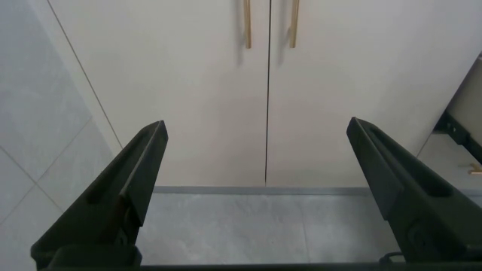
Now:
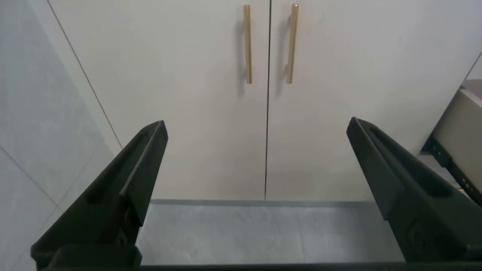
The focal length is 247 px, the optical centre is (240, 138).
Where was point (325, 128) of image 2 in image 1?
[331, 103]
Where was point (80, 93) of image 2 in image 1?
[65, 64]
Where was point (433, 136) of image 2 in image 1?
[447, 113]
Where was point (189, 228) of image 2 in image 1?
[185, 217]
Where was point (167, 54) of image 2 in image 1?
[158, 16]
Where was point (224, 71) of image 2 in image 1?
[220, 36]
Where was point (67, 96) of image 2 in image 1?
[49, 65]
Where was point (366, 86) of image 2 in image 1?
[376, 53]
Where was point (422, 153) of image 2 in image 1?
[434, 132]
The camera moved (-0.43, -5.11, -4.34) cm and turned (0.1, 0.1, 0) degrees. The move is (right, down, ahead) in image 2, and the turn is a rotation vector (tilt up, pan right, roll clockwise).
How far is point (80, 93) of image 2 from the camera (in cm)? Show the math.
In image 1: (65, 64)
Lens distortion: small
Corrected for the turn = (65, 64) rotated by (-0.1, -0.1, 0) degrees = (64, 64)
Shift in y = 64 - 93 = -29 px
Pixels from centre = 64 - 138 = -74 px
Depth = (focal length * move down - pixels from centre * move ahead) / shift = (247 * (-5.11) - (-74) * (-4.34)) / (-29) = (-1262.17 - 321.16) / (-29) = -1583.33 / (-29) = 54.6 cm
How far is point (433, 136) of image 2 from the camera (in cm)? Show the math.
In image 1: (447, 113)
Lens distortion: small
Corrected for the turn = (447, 113) rotated by (-0.1, -0.1, 0) degrees = (446, 113)
Shift in y = 113 - 136 = -23 px
Pixels from centre = 113 - 138 = -25 px
Depth = (focal length * move down - pixels from centre * move ahead) / shift = (247 * (-5.11) - (-25) * (-4.34)) / (-23) = (-1262.17 - 108.5) / (-23) = -1370.67 / (-23) = 59.6 cm
